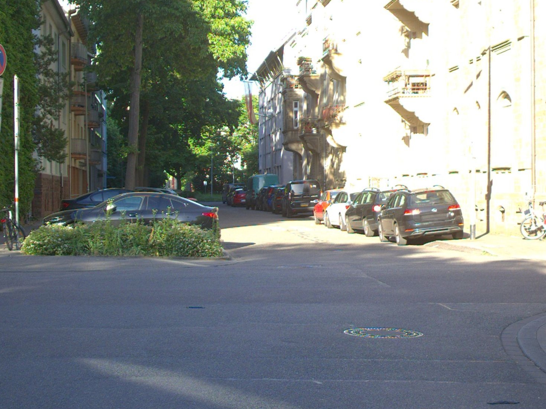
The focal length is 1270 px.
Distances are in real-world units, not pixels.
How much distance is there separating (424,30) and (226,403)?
39.7 metres

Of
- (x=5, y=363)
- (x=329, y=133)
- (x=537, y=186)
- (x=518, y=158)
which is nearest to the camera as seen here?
(x=5, y=363)

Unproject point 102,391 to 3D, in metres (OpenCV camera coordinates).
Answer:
(-1.19, 1.30, 8.90)

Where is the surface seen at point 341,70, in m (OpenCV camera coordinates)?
(3.63, -7.03, 66.81)

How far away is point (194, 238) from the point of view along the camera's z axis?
2691cm

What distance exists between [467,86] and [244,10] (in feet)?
34.0

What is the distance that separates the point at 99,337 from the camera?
11918mm

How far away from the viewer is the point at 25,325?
13.0 metres

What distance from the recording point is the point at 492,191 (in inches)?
1512

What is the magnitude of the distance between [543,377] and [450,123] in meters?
34.2

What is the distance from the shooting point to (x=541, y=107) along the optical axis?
1296 inches

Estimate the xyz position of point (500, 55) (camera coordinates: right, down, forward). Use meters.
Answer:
(6.54, -4.25, 36.42)

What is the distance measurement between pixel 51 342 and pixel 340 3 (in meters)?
63.2

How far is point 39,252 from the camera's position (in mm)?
26485

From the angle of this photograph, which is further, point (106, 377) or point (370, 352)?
point (370, 352)

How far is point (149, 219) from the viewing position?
27155mm

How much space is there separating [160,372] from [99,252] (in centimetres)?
1726

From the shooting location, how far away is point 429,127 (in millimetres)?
46774

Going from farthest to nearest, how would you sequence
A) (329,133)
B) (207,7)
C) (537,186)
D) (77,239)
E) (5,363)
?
(329,133) > (207,7) > (537,186) > (77,239) > (5,363)

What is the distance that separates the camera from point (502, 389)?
920 centimetres

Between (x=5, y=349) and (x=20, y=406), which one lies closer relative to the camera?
(x=20, y=406)

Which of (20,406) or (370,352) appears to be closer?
(20,406)

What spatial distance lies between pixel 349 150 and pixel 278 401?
59.2 metres
